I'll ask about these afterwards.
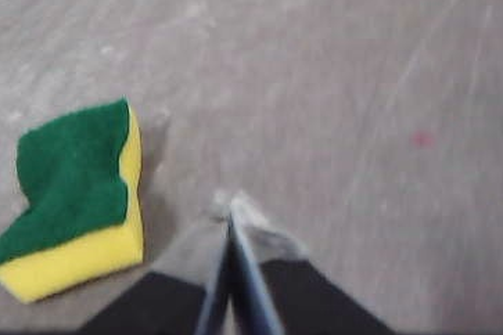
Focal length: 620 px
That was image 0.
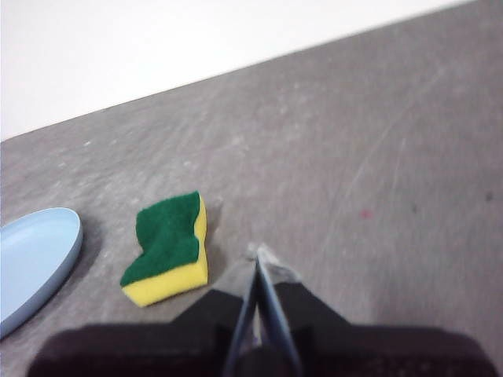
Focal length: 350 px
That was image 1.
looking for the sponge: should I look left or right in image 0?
Left

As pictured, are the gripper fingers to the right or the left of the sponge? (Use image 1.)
Right

